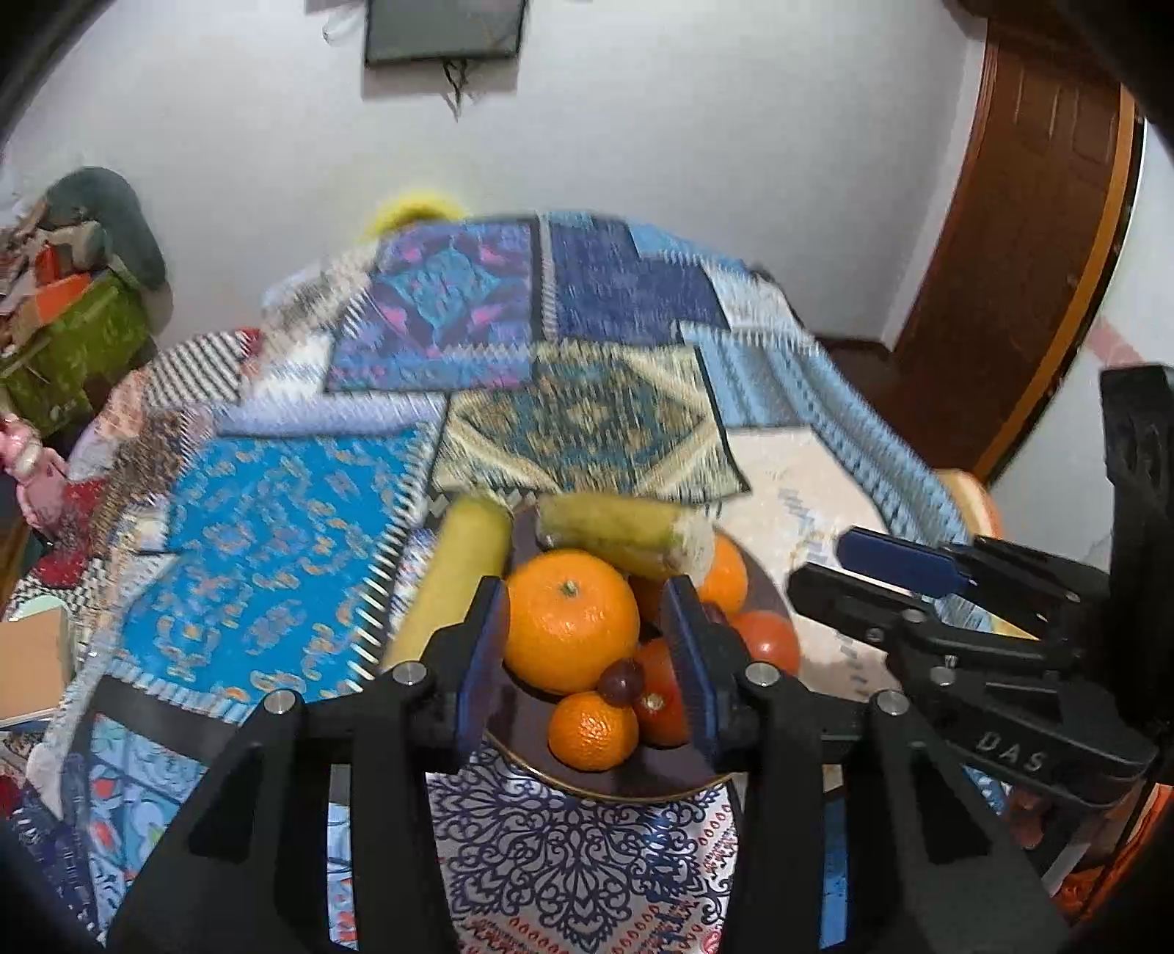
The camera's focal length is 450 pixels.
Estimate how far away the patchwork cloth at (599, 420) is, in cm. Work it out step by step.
Physical span ≈ 23.3 cm
Opposite edges: (449, 414), (719, 426)
Span in pixels = √((719 - 449)² + (426 - 414)²) = 270 px
Depth = focal length · physical span / span in pixels = 450 · 23.3 / 270 = 38.8 cm
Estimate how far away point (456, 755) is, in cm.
6.6
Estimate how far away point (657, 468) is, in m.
0.343
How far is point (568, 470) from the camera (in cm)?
33.0
